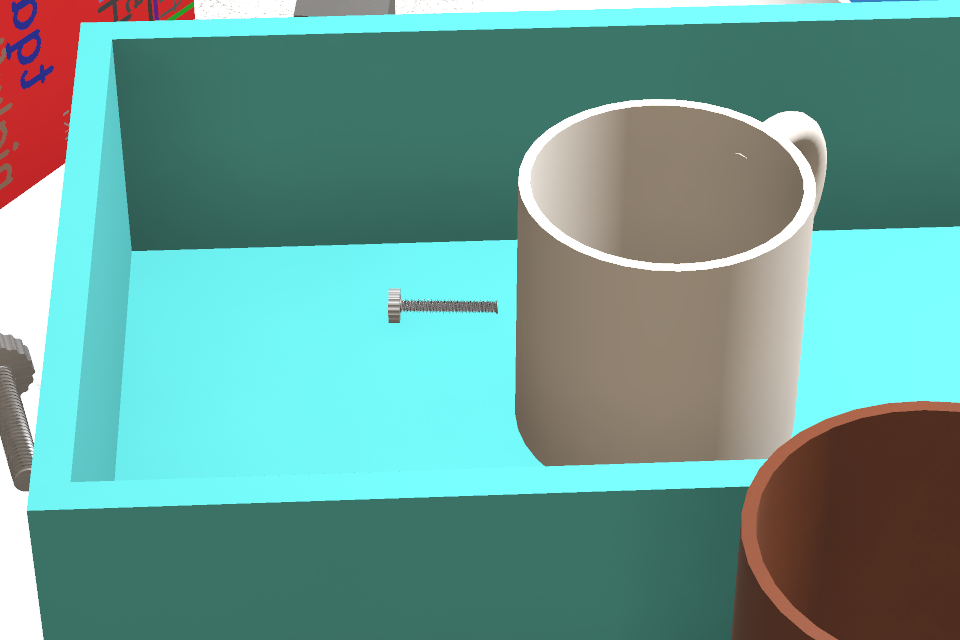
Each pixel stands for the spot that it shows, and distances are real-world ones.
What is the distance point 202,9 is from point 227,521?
1.102 feet

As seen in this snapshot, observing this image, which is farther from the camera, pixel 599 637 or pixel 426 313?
pixel 426 313

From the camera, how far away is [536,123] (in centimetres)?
78.2

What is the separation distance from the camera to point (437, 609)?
0.63m

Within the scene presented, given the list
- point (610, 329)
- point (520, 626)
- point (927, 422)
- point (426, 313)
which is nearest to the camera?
point (927, 422)

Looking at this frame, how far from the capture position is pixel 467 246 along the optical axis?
80.4cm

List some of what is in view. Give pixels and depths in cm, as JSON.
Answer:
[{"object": "mug", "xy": [663, 325], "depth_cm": 68.0}]

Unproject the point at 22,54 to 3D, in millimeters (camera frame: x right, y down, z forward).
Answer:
(-132, -77, 804)

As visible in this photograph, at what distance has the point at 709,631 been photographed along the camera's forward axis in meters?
0.64

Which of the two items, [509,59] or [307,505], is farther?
[509,59]

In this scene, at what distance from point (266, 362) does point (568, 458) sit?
0.313 ft

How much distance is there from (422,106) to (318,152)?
3.3 centimetres

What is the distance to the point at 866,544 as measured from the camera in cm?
60.4

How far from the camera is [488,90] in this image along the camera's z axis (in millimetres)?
774

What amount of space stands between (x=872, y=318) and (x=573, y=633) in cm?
18.0

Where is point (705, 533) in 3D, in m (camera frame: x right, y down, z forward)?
(0.050, 0.048, 0.622)

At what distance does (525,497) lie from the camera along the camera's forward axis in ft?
2.01

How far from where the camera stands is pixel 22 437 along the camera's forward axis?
0.72 metres
